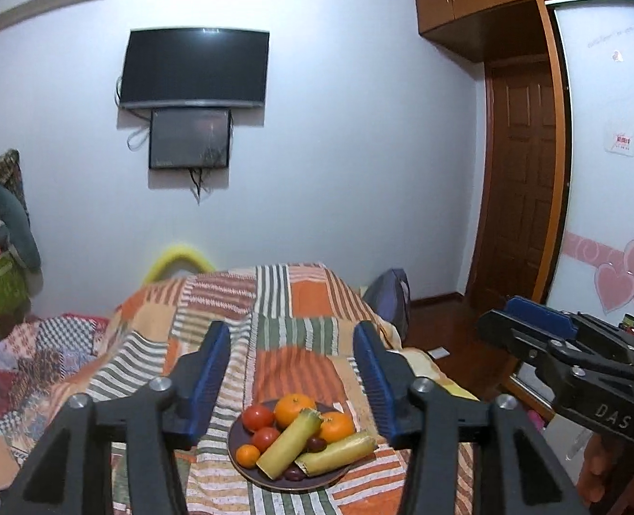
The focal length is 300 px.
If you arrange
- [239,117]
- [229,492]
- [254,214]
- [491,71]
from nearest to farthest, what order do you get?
[229,492] → [239,117] → [254,214] → [491,71]

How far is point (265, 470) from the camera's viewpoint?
29.2 centimetres

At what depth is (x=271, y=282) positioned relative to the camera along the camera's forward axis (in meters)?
0.850

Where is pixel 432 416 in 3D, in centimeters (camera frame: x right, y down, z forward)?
(3.5, 4.7, 7.4)

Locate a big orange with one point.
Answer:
[294,408]

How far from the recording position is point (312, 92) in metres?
1.390

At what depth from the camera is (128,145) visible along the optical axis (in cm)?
112.1

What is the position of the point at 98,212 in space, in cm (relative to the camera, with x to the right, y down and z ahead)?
(-106.9, -21.9, 114.7)

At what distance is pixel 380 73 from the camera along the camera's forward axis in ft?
4.908

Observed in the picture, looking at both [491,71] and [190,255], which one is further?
[491,71]

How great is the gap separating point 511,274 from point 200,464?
214.3 centimetres

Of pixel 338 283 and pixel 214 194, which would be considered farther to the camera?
pixel 214 194

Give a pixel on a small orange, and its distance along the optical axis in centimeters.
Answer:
(247,455), 31.3 centimeters

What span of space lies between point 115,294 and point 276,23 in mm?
1695

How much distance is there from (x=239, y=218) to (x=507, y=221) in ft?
5.922

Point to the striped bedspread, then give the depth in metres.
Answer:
[293,337], 0.645 metres

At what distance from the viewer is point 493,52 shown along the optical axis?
143.7cm

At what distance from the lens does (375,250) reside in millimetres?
1831

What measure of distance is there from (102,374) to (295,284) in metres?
0.589

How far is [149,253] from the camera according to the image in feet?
4.314
